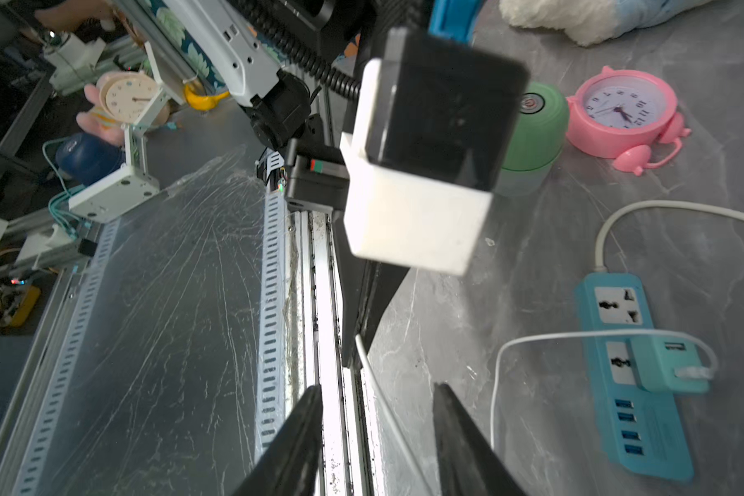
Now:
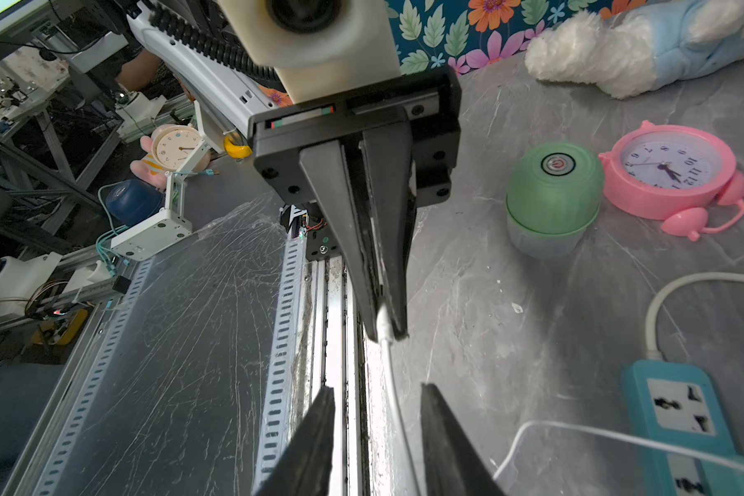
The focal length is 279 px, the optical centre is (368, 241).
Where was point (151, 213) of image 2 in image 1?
[111, 169]
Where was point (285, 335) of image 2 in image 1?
[274, 283]
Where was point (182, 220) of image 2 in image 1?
[148, 177]
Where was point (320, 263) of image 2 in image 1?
[303, 214]
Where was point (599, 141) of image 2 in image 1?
[564, 88]
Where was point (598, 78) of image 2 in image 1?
[566, 24]
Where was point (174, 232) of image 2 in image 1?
[140, 190]
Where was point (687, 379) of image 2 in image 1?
[625, 284]
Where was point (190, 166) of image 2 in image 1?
[149, 118]
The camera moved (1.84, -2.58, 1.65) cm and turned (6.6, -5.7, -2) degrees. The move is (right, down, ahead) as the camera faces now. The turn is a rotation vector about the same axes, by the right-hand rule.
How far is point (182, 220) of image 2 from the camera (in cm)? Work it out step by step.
Match in image 1: (148, 177)
Lens distortion: small
Without the rotation = (148, 177) rotated by (-6.6, 5.7, 2) degrees = (195, 207)
Shift in x = 195 - 182 = 13 px
Pixels from centre = 195 - 368 = -173 px
Depth = (focal length · move right - pixels from centre · move ahead) / shift = (279 · 1.84 - (-173) · 1.65) / 13 = (513.36 - (-285.45)) / 13 = 798.81 / 13 = 61.4 cm
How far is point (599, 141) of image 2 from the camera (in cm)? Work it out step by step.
Match in image 1: (564, 88)
Lens distortion: small, but non-square pixels can throw off triangulation
Depth ≈ 40.4 cm
